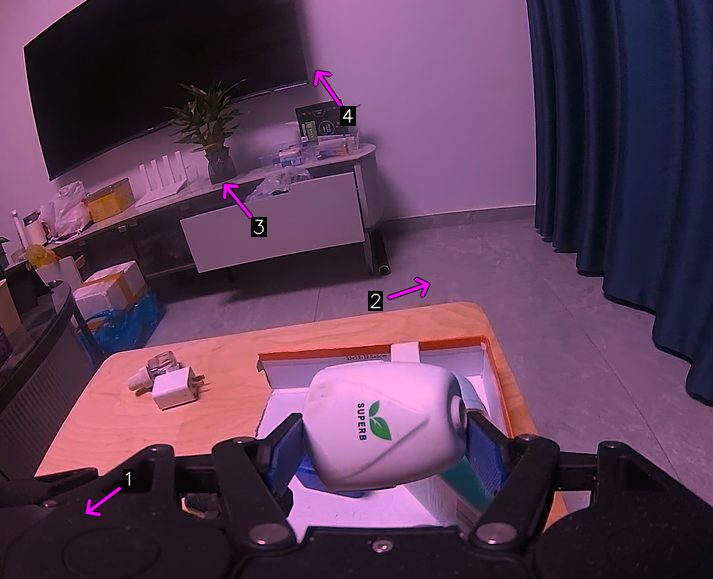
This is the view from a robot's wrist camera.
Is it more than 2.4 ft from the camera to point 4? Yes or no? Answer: Yes.
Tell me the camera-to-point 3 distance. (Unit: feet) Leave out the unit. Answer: 4.1
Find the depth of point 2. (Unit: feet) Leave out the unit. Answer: 4.2
